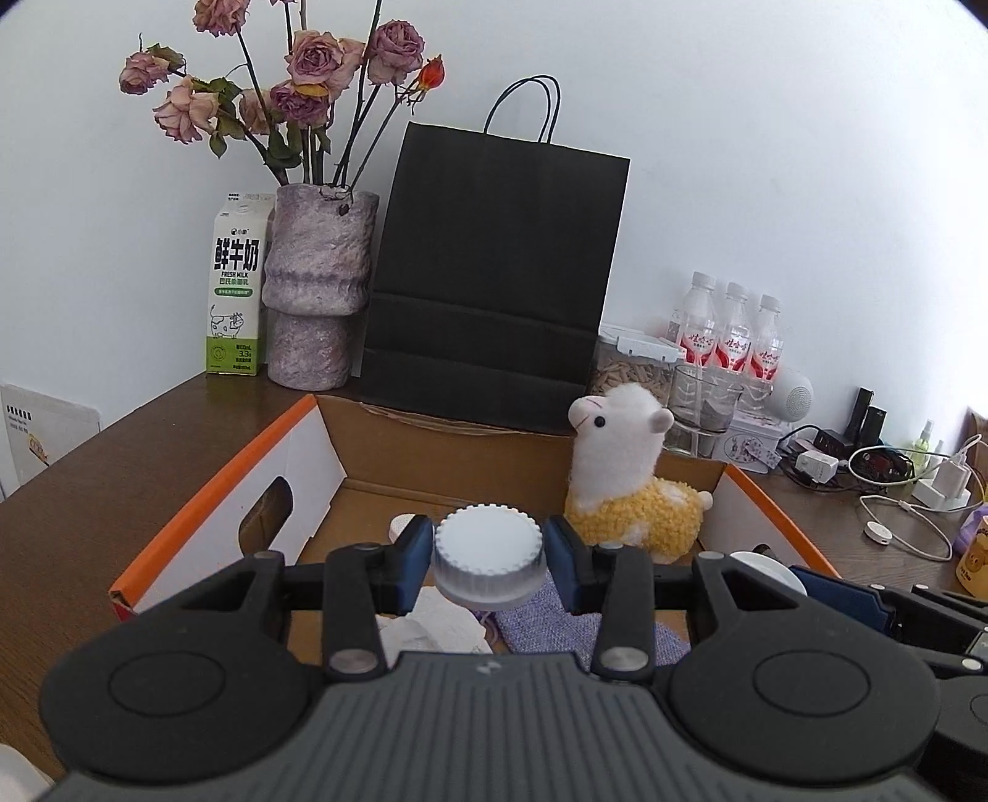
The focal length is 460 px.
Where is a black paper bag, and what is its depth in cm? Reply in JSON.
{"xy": [499, 235], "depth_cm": 47.0}
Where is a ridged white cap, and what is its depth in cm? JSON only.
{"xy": [488, 558], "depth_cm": 13.6}
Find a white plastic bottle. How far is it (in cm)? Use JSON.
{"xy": [732, 346], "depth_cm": 57.1}
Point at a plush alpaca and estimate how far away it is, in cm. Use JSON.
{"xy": [615, 500], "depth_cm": 28.8}
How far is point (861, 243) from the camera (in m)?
0.558
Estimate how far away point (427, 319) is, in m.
0.494
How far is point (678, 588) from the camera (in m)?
0.094
